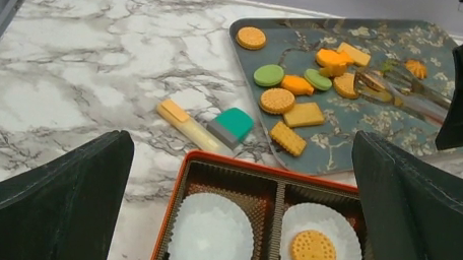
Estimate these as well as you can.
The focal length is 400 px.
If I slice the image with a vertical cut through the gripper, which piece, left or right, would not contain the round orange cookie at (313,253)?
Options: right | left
left
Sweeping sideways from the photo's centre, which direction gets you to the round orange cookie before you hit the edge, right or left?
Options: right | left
right
